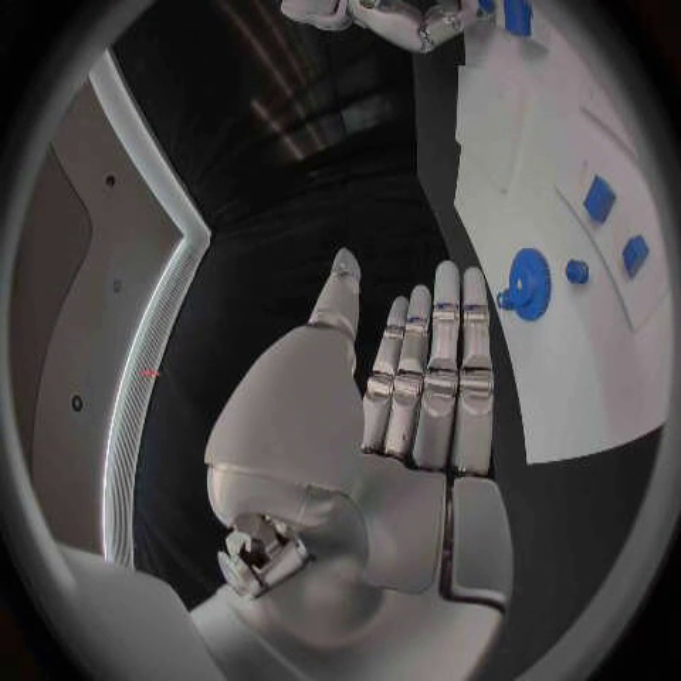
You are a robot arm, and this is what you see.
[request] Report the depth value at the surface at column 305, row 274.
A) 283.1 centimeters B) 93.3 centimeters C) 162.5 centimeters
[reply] B) 93.3 centimeters
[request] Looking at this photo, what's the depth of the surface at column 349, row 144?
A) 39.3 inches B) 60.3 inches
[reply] A) 39.3 inches
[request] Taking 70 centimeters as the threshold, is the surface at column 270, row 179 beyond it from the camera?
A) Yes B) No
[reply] A) Yes
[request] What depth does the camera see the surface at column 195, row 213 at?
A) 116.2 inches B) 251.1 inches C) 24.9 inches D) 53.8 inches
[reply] D) 53.8 inches
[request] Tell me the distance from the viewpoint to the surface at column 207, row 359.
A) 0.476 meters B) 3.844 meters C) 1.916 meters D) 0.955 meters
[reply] D) 0.955 meters
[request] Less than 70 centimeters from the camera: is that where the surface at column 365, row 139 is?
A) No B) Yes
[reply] A) No
